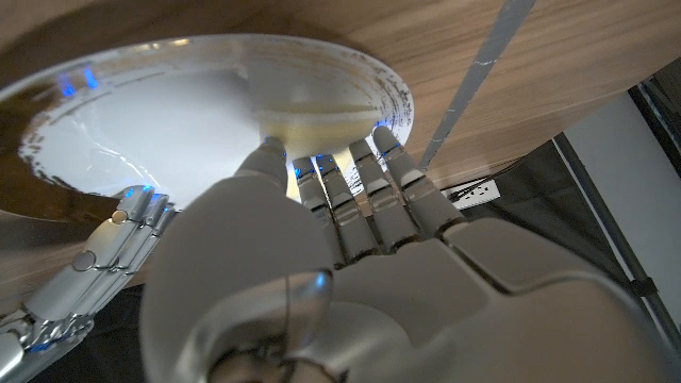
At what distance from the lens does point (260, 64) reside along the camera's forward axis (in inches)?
3.78

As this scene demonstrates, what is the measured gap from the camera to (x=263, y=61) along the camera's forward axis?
9.5 centimetres

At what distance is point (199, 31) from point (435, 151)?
0.790 feet

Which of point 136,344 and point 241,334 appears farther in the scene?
point 136,344

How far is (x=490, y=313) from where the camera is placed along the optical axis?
53 mm

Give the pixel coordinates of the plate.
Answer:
[128, 138]

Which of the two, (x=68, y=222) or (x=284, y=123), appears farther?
(x=68, y=222)

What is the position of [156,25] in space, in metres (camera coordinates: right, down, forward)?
(-0.062, -0.055, 0.082)

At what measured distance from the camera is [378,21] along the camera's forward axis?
0.338 ft

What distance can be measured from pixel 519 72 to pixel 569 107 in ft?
0.486

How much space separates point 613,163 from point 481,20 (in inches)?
66.94

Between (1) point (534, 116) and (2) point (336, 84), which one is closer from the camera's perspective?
(2) point (336, 84)

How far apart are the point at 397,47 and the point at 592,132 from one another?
174.1 cm

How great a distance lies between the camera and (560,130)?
315 millimetres

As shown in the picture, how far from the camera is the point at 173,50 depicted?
0.283 ft

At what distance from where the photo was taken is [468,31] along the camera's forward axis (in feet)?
0.401

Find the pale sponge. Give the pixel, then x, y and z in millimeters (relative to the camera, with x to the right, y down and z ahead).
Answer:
[314, 133], at (-12, -35, 139)

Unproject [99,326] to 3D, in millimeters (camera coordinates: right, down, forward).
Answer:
(-661, 331, 663)

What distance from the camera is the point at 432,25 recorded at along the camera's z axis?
0.369 feet
